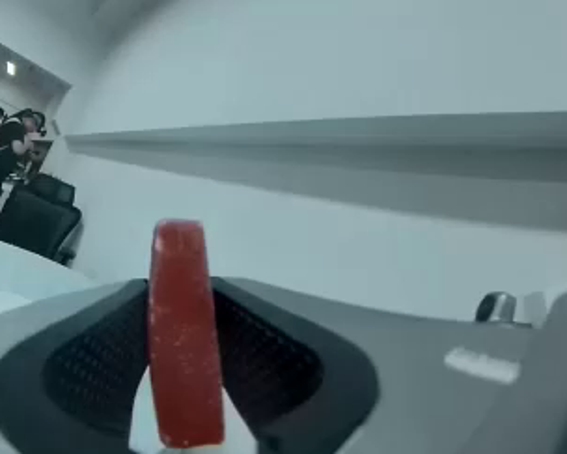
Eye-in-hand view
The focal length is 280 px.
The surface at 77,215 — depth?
Roughly 63.0 in.
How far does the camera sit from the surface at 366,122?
Roughly 26.3 in.
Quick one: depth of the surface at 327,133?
Roughly 30.8 in.
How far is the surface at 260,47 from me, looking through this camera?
Roughly 36.1 in.
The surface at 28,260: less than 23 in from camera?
No.
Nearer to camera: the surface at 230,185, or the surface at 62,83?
The surface at 230,185.
